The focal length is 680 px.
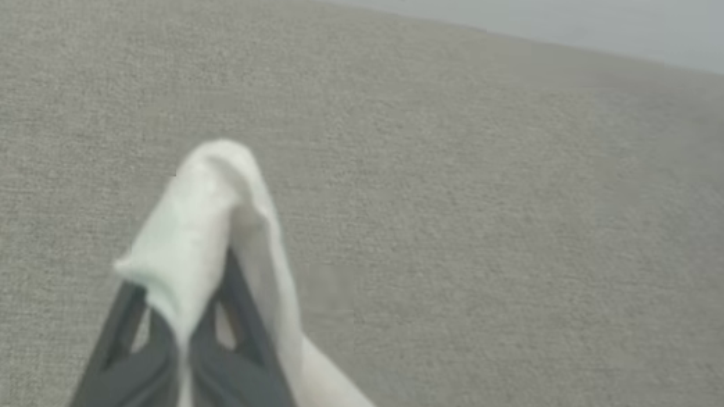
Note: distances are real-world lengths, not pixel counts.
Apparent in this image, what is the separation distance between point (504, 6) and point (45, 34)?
48.1 cm

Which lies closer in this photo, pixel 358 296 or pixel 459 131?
pixel 358 296

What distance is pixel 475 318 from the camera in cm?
26.5

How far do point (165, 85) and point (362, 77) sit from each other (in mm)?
110

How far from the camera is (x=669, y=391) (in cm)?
27.5

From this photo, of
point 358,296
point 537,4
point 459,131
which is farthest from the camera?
point 537,4

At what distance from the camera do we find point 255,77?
0.337m

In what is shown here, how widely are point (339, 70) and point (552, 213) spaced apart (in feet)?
0.425

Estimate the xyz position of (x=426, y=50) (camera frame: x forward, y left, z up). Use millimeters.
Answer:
(423, -37, 92)

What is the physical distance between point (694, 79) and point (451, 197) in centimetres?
28.6

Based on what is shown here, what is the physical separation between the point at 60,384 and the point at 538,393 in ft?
0.530

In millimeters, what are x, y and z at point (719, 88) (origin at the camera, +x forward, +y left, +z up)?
(517, -238, 79)

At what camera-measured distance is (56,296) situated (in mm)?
207

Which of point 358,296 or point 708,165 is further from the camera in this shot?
point 708,165

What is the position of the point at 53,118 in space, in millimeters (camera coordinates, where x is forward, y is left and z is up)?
(267, 128, 36)

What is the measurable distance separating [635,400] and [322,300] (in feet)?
0.387

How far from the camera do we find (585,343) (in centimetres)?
27.7

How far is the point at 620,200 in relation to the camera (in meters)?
0.356

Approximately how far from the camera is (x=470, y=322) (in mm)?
263

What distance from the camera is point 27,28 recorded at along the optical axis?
311mm

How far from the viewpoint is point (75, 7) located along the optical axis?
1.113 ft

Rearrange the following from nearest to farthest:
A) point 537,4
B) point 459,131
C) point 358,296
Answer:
point 358,296 < point 459,131 < point 537,4
